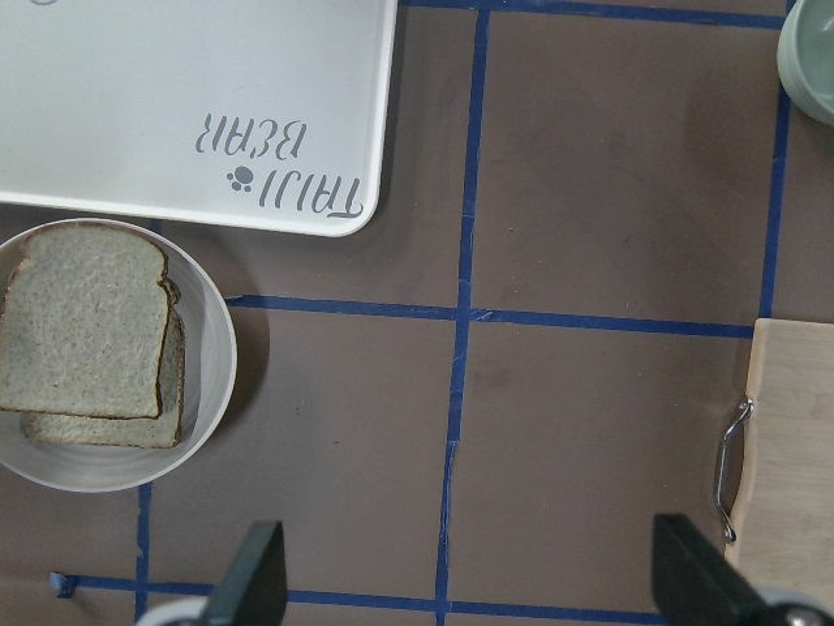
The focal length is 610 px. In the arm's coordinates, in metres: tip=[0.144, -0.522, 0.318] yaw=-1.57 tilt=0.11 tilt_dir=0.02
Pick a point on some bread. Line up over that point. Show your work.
Bread: at (91, 294)
Spot straight below the gripper: (438, 385)
Gap right in the picture ≈ -0.245 m
Gap up in the picture ≈ 0.077 m
Picture right, in the arm's axes = (cos(yaw), sin(yaw)) = (cos(-1.57), sin(-1.57)) = (0.001, -1.000)
Picture up, in the arm's axes = (-sin(yaw), cos(yaw)) = (1.000, 0.001)
Move = gap right × picture right + gap up × picture up = -0.245 × (0.001, -1.000) + 0.077 × (1.000, 0.001) = (0.077, 0.245) m
New position = tip + move = (0.144, -0.522) + (0.077, 0.245) = (0.221, -0.277) m
Distance to move = √(0.077² + 0.245²) = 0.257 m
Already lined up (within 0.02 m)? 0.257 ≥ 0.02, so no
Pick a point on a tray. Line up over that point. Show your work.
Tray: at (210, 111)
Spot straight below the gripper: (438, 385)
Gap right in the picture ≈ -0.169 m
Gap up in the picture ≈ 0.216 m
Picture right, in the arm's axes = (cos(yaw), sin(yaw)) = (cos(-1.57), sin(-1.57)) = (0.001, -1.000)
Picture up, in the arm's axes = (-sin(yaw), cos(yaw)) = (1.000, 0.001)
Move = gap right × picture right + gap up × picture up = -0.169 × (0.001, -1.000) + 0.216 × (1.000, 0.001) = (0.216, 0.169) m
New position = tip + move = (0.144, -0.522) + (0.216, 0.169) = (0.360, -0.353) m
Distance to move = √(0.216² + 0.169²) = 0.274 m
Already lined up (within 0.02 m)? 0.274 ≥ 0.02, so no
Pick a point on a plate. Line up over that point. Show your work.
Plate: at (73, 468)
Spot straight below the gripper: (438, 385)
Gap right in the picture ≈ -0.286 m
Gap up in the picture ≈ -0.058 m
Picture right, in the arm's axes = (cos(yaw), sin(yaw)) = (cos(-1.57), sin(-1.57)) = (0.001, -1.000)
Picture up, in the arm's axes = (-sin(yaw), cos(yaw)) = (1.000, 0.001)
Move = gap right × picture right + gap up × picture up = -0.286 × (0.001, -1.000) + (-0.058) × (1.000, 0.001) = (-0.058, 0.286) m
New position = tip + move = (0.144, -0.522) + (-0.058, 0.286) = (0.086, -0.236) m
Distance to move = √((-0.058)² + 0.286²) = 0.292 m
Already lined up (within 0.02 m)? 0.292 ≥ 0.02, so no
